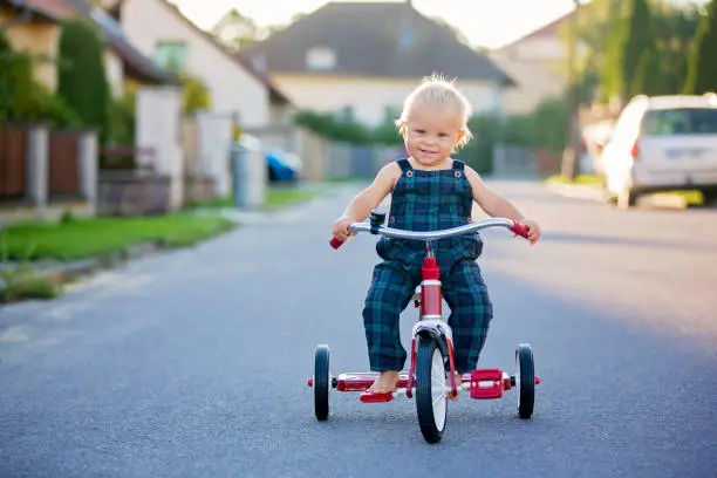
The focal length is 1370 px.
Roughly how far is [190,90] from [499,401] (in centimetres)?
3871

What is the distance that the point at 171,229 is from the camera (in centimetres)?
1780

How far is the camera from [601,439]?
17.0 feet

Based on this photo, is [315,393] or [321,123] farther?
[321,123]

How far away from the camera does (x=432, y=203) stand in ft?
18.3

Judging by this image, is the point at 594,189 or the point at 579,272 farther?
the point at 594,189

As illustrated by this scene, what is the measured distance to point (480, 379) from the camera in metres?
5.45

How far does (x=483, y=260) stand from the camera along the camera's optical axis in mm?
14016

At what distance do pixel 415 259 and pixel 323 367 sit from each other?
0.61m

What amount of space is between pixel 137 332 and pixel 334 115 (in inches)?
2362

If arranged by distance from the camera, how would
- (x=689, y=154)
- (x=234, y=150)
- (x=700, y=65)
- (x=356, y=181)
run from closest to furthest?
(x=689, y=154), (x=234, y=150), (x=700, y=65), (x=356, y=181)

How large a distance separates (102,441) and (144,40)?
53.3 m

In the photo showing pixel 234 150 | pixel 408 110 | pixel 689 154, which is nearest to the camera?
pixel 408 110

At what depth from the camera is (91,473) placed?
4719mm

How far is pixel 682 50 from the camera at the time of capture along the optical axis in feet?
195

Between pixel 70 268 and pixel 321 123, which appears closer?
pixel 70 268

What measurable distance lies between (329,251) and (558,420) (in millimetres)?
10130

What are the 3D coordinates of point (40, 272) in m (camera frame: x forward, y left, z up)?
(11.84, 2.74, -0.29)

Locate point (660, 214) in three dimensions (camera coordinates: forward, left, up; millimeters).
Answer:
(21672, -4763, 379)

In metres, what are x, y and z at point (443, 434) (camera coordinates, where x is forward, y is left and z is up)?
(5.30, -0.33, -0.75)

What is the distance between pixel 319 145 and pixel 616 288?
45706 mm

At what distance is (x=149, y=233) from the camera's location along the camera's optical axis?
16.7m

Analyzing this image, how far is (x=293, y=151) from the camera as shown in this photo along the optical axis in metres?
50.2
